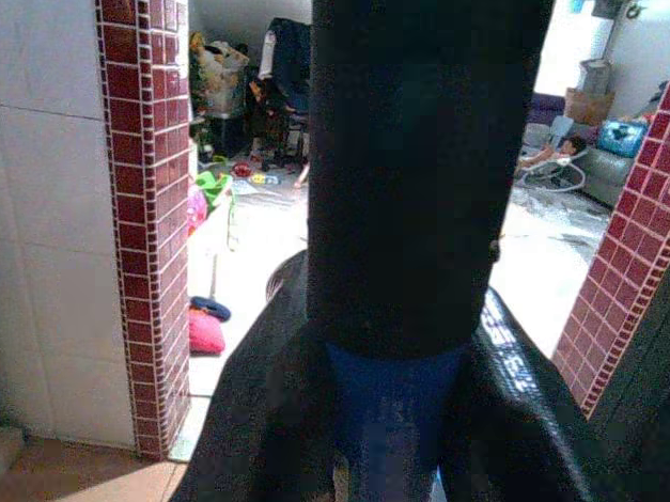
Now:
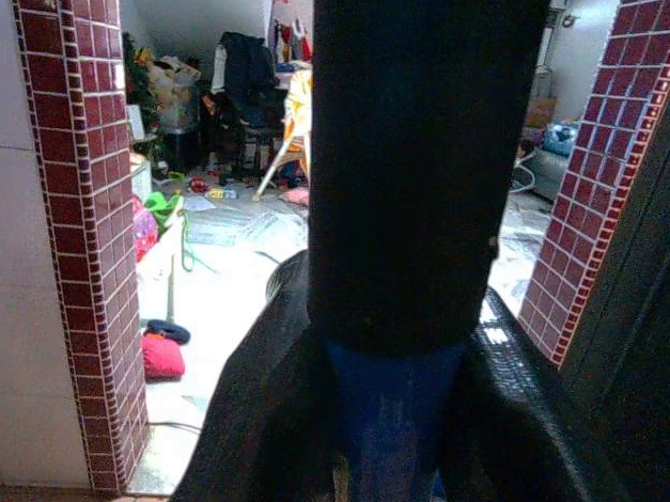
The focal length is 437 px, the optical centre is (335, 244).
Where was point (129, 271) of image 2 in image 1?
[181, 245]
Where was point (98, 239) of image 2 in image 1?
[157, 210]
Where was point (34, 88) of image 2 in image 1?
[108, 59]
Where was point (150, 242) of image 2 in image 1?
[199, 220]
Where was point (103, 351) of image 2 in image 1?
[155, 320]
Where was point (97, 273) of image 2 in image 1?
[154, 243]
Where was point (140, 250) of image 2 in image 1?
[190, 226]
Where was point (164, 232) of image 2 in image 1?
[212, 211]
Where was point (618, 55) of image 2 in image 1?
out of view
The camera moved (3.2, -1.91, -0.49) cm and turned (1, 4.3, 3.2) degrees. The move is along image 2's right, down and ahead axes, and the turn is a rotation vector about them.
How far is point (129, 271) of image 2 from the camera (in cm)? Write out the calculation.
In image 1: (181, 245)
Lens distortion: small
With the camera's turn undone = (181, 245) rotated by (-1, -4.3, -3.2) degrees = (144, 263)
Shift in x = 144 − 129 = 15 px
Pixels from centre = 144 − 335 = -191 px
Depth = (focal length × move right − pixels from centre × move ahead) ÷ shift = (437 × 3.2 − (-191) × (-0.49)) ÷ 15 = (1398.4 − 93.59) ÷ 15 = 1304.81 ÷ 15 = 87.0 cm
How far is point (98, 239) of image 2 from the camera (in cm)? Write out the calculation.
In image 1: (157, 210)
Lens distortion: small
With the camera's turn undone = (157, 210) rotated by (-1, -4.3, -3.2) degrees = (116, 228)
Shift in x = 116 − 98 = 18 px
Pixels from centre = 116 − 335 = -219 px
Depth = (focal length × move right − pixels from centre × move ahead) ÷ shift = (437 × 3.2 − (-219) × (-0.49)) ÷ 18 = (1398.4 − 107.31) ÷ 18 = 1291.09 ÷ 18 = 71.7 cm
